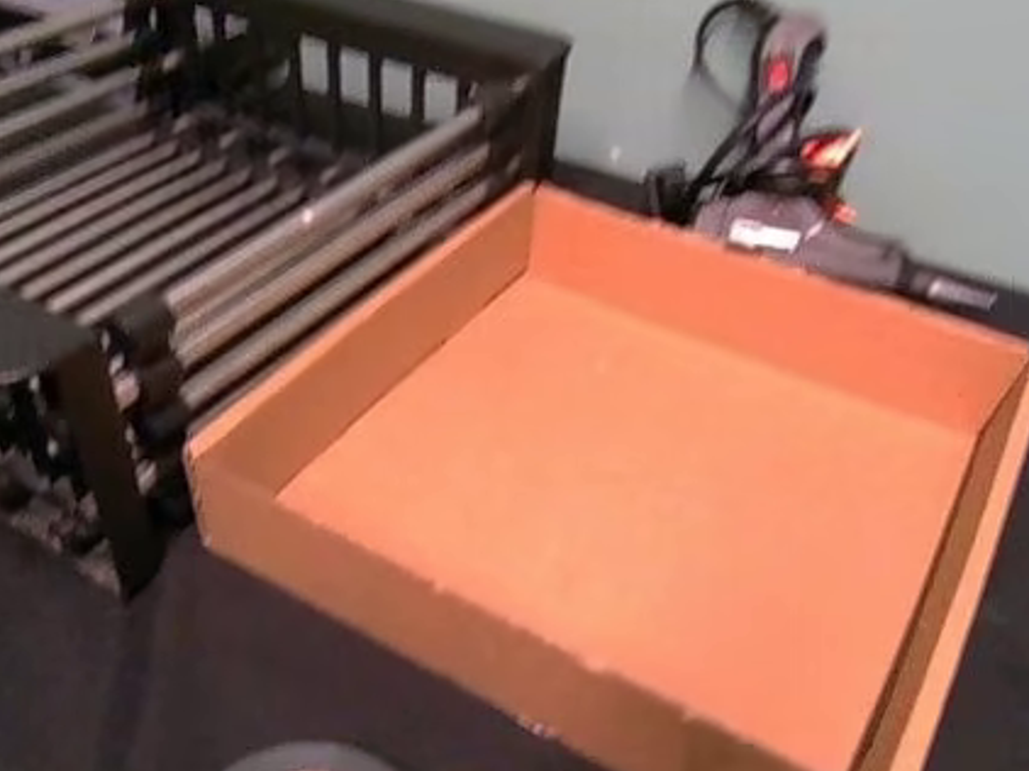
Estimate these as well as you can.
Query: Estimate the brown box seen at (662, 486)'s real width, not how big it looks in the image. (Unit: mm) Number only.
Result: 200
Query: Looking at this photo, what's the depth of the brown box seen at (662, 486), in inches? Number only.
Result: 12.6
